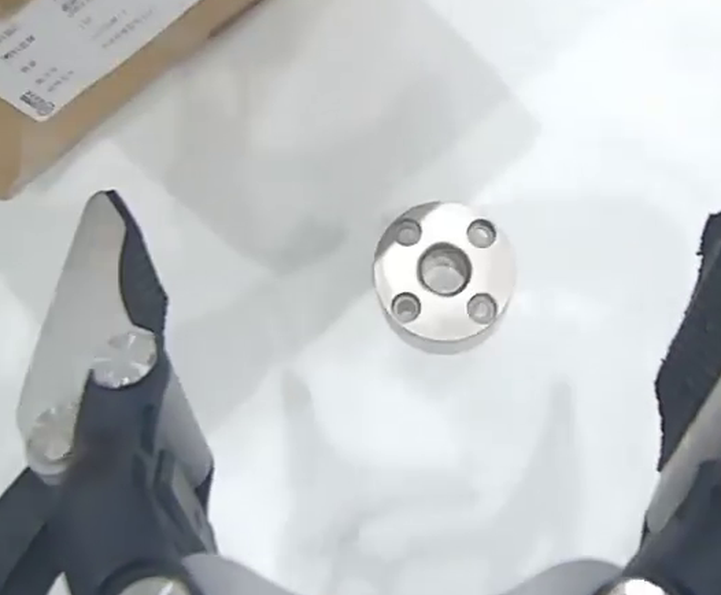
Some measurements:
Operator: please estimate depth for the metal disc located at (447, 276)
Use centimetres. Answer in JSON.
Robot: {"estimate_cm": 26.7}
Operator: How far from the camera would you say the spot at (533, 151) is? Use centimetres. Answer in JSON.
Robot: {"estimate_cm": 28.2}
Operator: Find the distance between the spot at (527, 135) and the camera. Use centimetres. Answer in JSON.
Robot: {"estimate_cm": 28.3}
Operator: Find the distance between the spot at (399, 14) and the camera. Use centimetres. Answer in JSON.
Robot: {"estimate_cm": 29.5}
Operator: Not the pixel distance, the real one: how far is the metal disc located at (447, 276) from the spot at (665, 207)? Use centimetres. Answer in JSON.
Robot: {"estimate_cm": 10.3}
